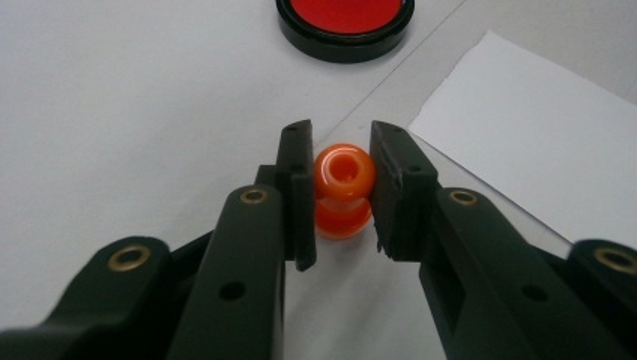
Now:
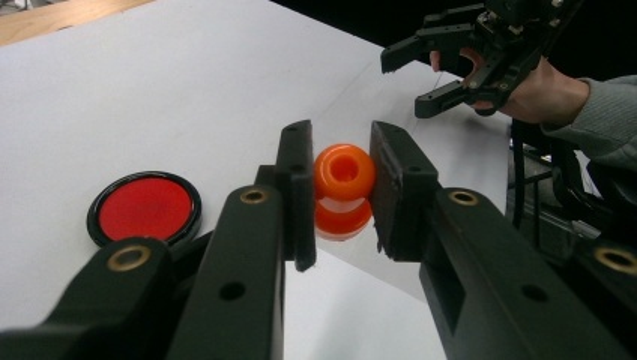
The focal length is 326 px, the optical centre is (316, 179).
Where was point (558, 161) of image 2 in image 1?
out of view
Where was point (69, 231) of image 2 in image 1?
[254, 18]
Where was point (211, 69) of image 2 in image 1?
out of view
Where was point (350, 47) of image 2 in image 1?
out of view
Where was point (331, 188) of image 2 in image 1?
moved
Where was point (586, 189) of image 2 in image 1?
out of view
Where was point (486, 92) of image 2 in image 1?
out of view
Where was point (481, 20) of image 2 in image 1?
out of view
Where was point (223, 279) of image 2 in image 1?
on the gripper
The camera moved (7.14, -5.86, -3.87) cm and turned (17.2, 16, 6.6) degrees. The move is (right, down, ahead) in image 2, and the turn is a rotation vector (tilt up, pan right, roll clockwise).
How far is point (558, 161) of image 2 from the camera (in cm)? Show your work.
Same point in image 1: out of view, so can't triangulate
Depth by eye ~ 82.9 cm
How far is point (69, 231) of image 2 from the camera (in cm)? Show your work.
Same point in image 1: (254, 18)
Lens distortion: small
With the camera's turn undone = (254, 18) rotated by (-17.2, -16, -6.6) degrees = (149, 131)
Parallax in y = 131 - 231 = -100 px
Pixels from centre = 131 - 179 = -48 px
Depth = (focal length * move down - pixels from centre * move ahead) / parallax = (326 * (-5.86) - (-48) * (-3.87)) / (-100) = (-1910.36 - 185.76) / (-100) = -2096.12 / (-100) = 21.0 cm
